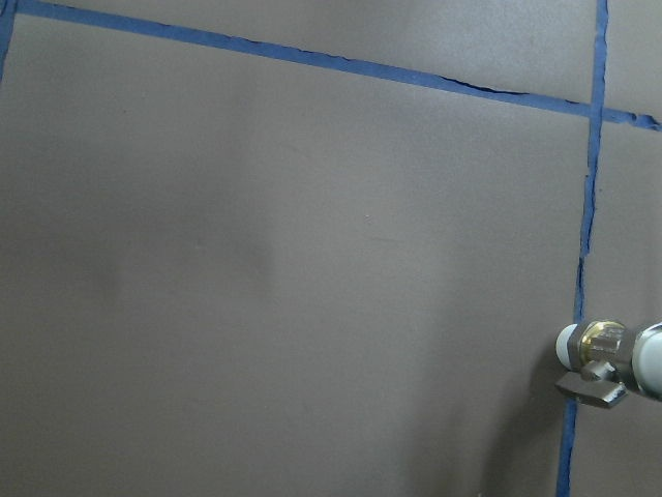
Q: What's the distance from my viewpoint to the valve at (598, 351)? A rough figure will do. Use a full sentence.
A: Along the camera's viewing axis, the valve at (598, 351) is 282 mm out.
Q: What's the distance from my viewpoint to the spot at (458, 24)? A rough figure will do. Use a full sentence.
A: Along the camera's viewing axis, the spot at (458, 24) is 339 mm out.
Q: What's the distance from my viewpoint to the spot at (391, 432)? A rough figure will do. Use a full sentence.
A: Along the camera's viewing axis, the spot at (391, 432) is 309 mm out.
